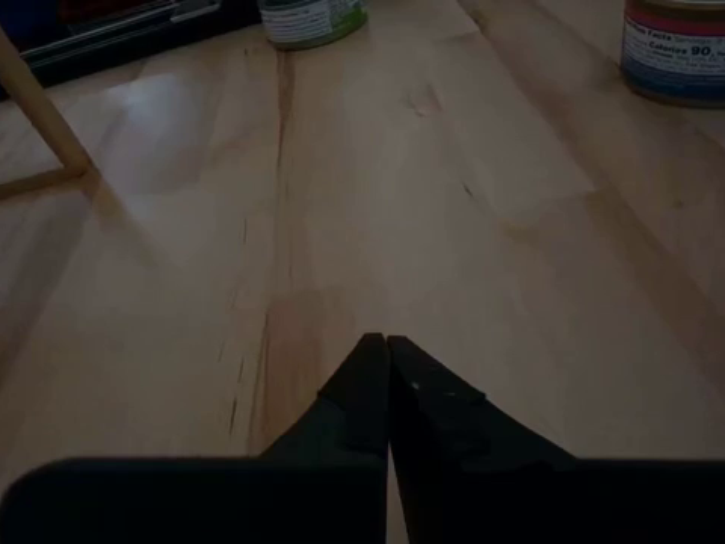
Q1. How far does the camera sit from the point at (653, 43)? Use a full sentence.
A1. In camera coordinates, the point at (653, 43) has a depth of 20.7 centimetres.

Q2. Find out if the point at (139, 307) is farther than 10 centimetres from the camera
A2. Yes

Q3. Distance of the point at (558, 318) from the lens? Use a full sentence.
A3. The point at (558, 318) sits 15.2 centimetres from the camera.

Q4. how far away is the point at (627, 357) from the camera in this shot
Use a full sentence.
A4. The point at (627, 357) sits 13.8 centimetres from the camera.

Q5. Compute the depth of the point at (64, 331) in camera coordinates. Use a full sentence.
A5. The range from the camera to the point at (64, 331) is 20.1 centimetres.

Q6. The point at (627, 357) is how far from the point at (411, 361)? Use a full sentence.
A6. The estimated distance from the point at (627, 357) to the point at (411, 361) is 8.1 centimetres.

